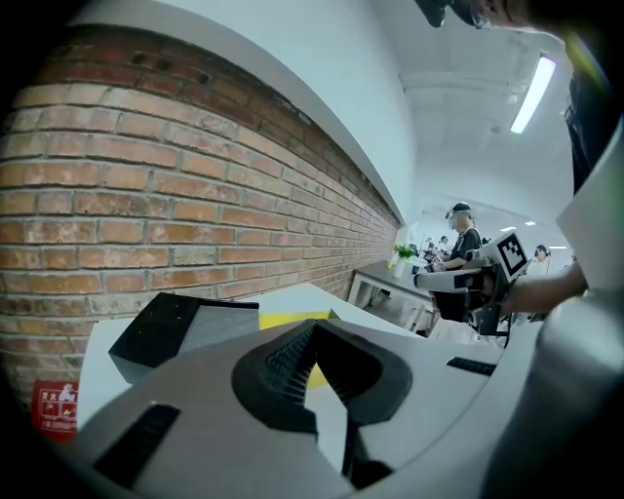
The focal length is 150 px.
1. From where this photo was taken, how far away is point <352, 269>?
around 1159 millimetres
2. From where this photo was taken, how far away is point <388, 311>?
around 2073 millimetres
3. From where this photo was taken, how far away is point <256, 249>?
around 467 millimetres
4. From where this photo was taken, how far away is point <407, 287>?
around 955 millimetres
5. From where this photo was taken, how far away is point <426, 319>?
around 2029 millimetres
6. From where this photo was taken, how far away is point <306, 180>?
around 552 millimetres
